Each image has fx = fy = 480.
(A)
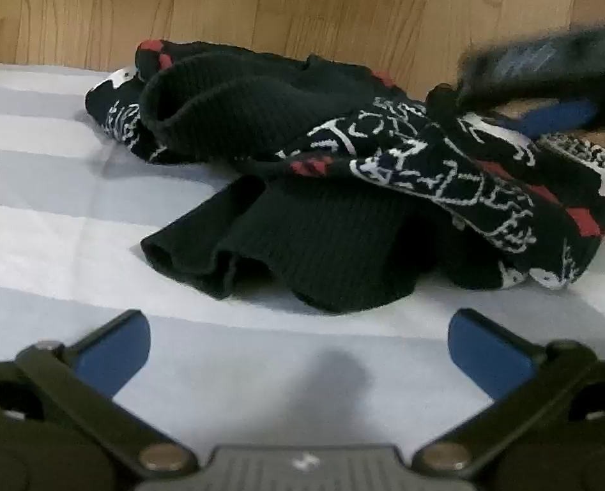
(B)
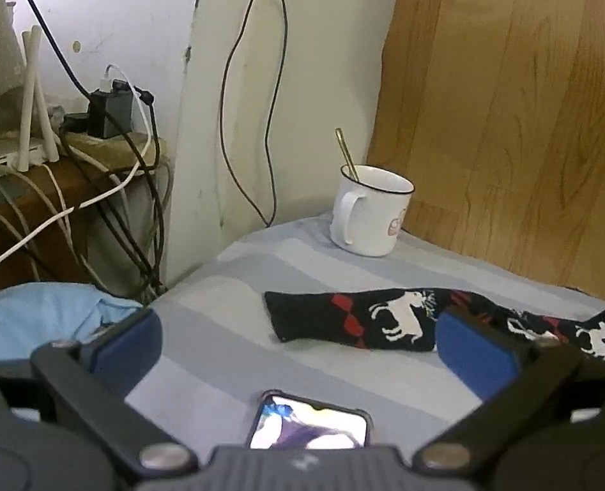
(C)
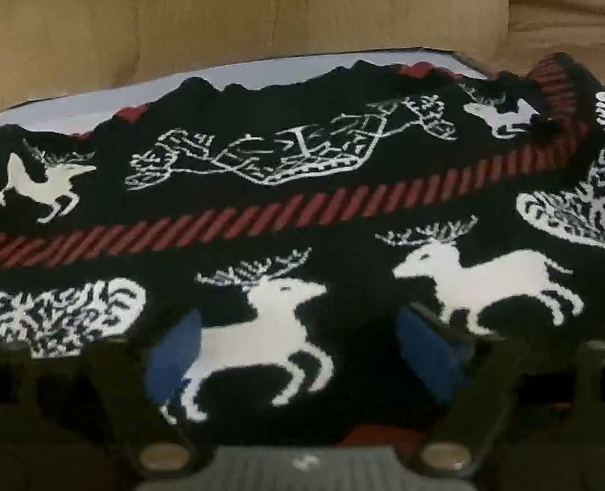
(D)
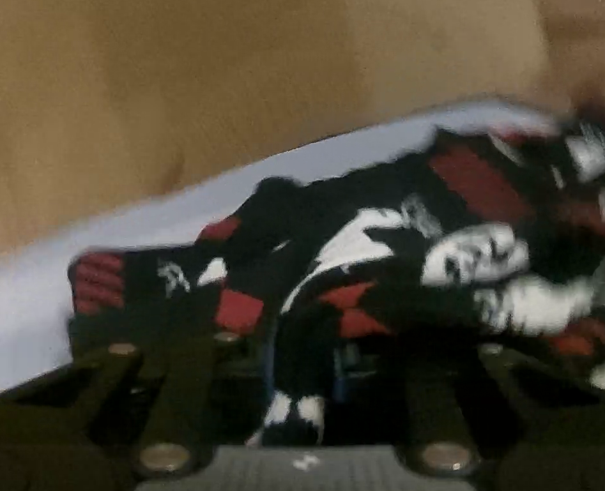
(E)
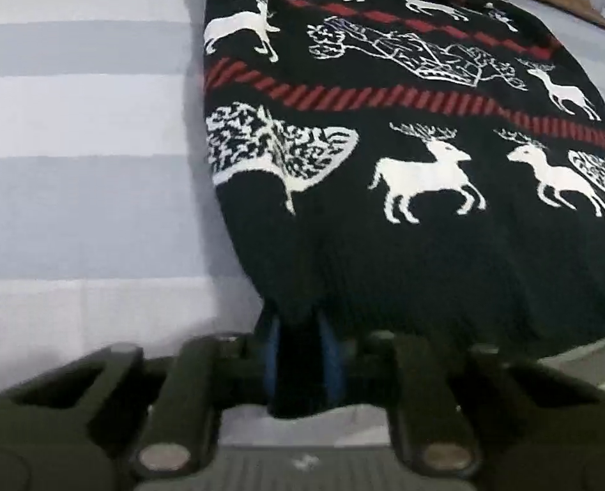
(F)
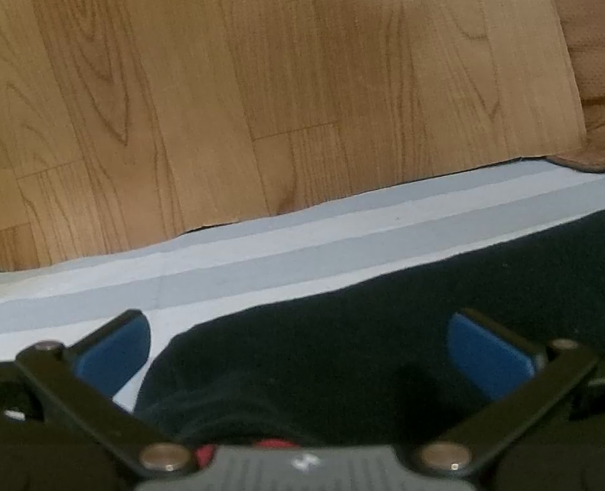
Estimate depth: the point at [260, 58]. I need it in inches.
Approx. 16.6 inches
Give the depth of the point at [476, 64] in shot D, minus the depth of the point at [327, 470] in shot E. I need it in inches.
11.7 inches
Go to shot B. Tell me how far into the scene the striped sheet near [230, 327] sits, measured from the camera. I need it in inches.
Approx. 14.4 inches
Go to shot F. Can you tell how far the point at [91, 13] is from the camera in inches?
Approx. 14.8 inches
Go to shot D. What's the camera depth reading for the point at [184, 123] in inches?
Approx. 12.3 inches
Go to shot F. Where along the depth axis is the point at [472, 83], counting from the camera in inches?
Approx. 17.5 inches
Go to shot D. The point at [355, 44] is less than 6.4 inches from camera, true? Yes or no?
No
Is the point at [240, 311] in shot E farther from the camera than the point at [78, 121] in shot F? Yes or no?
No
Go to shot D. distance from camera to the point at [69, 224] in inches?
Approx. 12.4 inches
